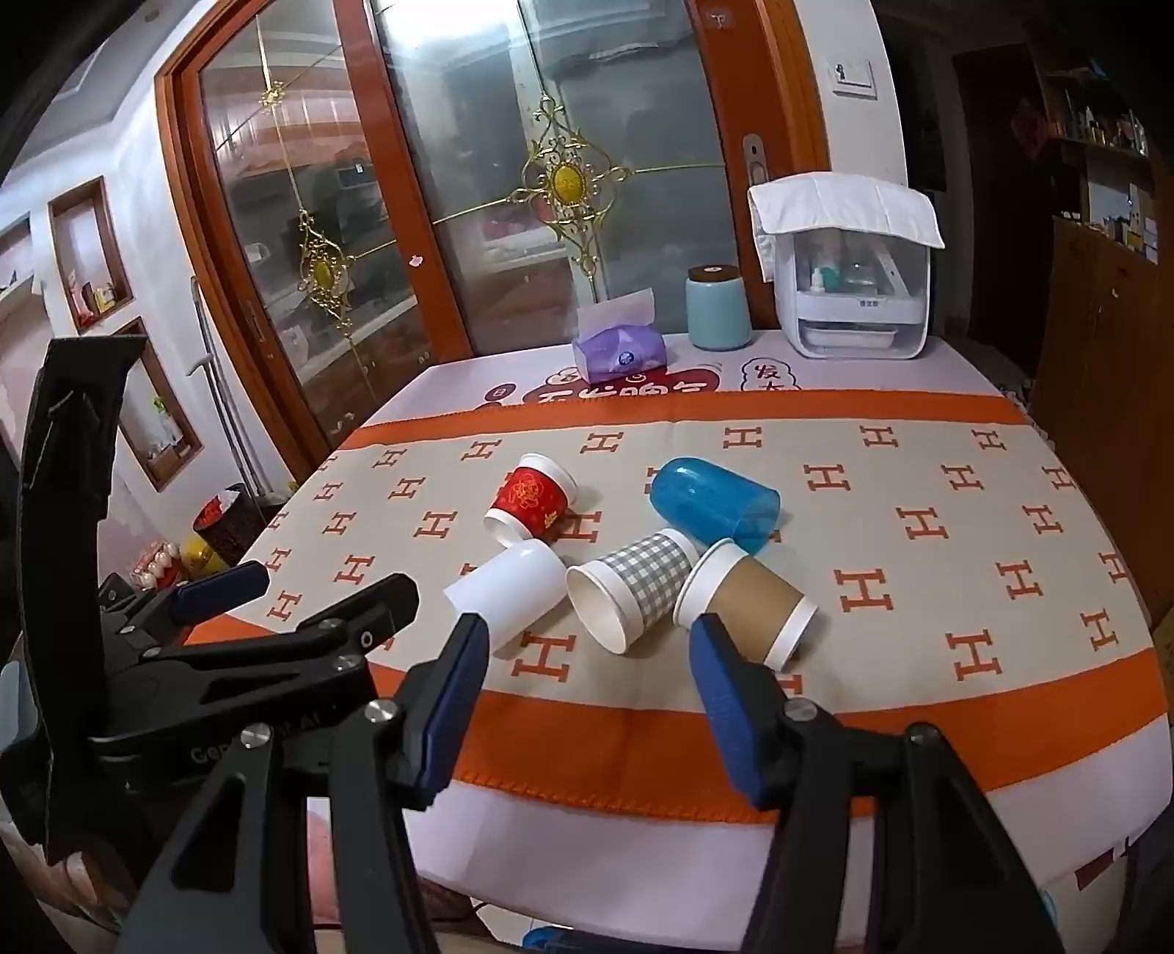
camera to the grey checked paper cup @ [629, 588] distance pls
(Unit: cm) Around 29.5 centimeters.
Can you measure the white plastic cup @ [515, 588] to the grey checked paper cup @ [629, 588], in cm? Around 9.2 centimeters.
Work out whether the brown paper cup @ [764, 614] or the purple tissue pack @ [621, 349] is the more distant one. The purple tissue pack.
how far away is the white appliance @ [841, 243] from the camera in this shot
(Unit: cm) Around 50.6 centimeters.
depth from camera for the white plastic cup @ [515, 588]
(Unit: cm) Around 33.5 centimeters.
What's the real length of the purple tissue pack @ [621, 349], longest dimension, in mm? Around 144 millimeters.
